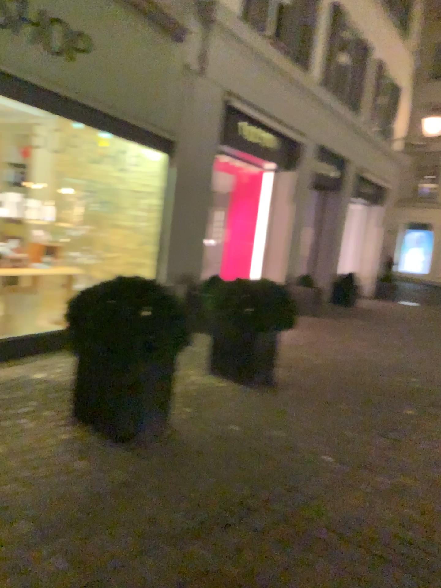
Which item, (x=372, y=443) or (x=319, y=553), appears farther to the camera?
(x=372, y=443)

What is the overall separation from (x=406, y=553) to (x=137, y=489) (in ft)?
4.35

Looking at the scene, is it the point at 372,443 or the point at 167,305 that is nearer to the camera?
the point at 167,305

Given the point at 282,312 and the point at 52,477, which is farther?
the point at 282,312

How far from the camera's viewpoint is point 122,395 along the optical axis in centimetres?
314

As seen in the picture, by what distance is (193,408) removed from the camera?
3689 millimetres

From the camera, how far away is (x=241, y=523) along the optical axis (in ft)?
7.78

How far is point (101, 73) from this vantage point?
15.1 ft

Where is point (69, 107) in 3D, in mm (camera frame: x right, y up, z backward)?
(-1329, 1584, -4344)

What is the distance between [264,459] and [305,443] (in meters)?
0.44

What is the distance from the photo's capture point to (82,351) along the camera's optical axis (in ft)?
10.7

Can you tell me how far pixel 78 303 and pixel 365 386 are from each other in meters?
2.94

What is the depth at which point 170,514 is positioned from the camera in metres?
2.38

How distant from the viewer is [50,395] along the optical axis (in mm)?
3562

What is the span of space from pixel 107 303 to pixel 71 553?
1454 millimetres

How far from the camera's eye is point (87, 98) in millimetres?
4484

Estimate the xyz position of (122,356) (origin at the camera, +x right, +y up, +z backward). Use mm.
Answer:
(-611, -427, -3074)

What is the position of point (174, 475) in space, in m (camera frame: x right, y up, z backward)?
(-0.25, -1.04, -2.73)

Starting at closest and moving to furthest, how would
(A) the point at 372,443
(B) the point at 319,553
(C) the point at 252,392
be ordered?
(B) the point at 319,553, (A) the point at 372,443, (C) the point at 252,392

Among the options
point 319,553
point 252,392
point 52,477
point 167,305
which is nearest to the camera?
point 319,553

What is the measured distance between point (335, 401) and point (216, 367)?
45.4 inches

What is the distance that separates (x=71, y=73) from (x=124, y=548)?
148 inches

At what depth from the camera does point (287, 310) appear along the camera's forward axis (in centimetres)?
444
